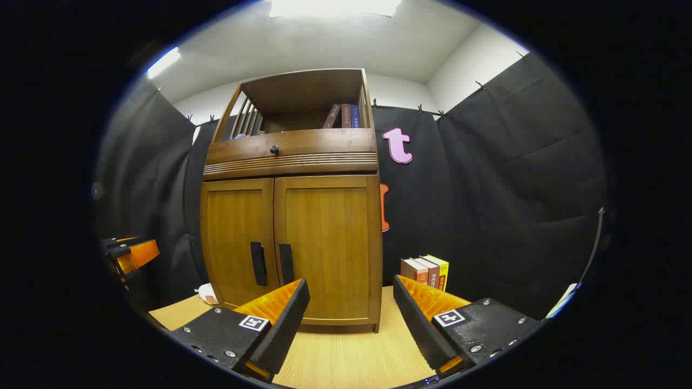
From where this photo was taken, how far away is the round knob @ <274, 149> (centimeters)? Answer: 44.7 centimeters
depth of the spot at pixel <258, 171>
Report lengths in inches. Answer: 17.9 inches
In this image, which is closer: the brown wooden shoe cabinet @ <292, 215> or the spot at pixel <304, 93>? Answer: the brown wooden shoe cabinet @ <292, 215>
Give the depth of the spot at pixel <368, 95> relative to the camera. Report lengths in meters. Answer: 0.547 meters
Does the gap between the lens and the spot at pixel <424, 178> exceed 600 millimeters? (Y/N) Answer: Y
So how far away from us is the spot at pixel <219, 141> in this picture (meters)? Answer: 0.500 meters
